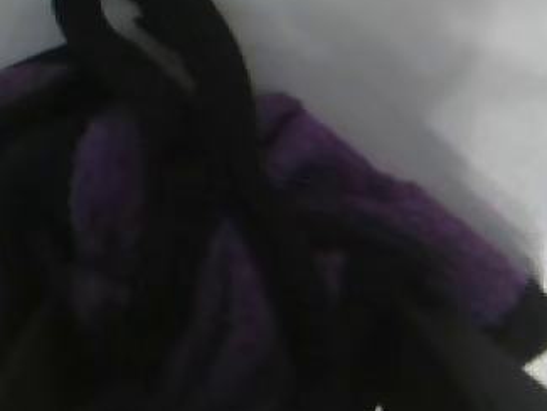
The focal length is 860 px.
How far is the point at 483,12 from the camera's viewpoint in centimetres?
13.1

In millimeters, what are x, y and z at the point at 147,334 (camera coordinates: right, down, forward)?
(-16, 17, 112)

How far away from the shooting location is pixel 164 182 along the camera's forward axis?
0.118 meters

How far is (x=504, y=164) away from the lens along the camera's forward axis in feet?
0.460

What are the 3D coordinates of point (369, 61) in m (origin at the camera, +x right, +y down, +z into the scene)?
(0.015, -0.023, 0.137)

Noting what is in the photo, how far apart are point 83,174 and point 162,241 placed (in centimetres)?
1.5

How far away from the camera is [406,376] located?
0.111 meters

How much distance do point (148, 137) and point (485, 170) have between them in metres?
0.055

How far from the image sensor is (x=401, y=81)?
0.137m

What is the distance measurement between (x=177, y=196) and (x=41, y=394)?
31mm

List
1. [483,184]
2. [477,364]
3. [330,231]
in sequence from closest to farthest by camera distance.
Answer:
[477,364], [330,231], [483,184]

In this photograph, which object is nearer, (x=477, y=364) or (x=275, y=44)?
(x=477, y=364)

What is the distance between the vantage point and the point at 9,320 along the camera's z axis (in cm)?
10.9

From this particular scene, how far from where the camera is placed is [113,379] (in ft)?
0.372

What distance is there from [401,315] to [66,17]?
0.221 ft

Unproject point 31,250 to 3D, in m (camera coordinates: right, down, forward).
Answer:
(-0.033, 0.006, 0.115)

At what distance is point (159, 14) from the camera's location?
0.425 feet

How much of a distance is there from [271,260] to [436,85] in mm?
43

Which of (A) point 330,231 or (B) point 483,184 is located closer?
(A) point 330,231

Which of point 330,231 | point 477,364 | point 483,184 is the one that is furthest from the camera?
point 483,184

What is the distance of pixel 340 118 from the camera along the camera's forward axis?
0.463ft

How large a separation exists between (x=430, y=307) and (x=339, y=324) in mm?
12

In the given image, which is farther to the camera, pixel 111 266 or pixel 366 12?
pixel 366 12
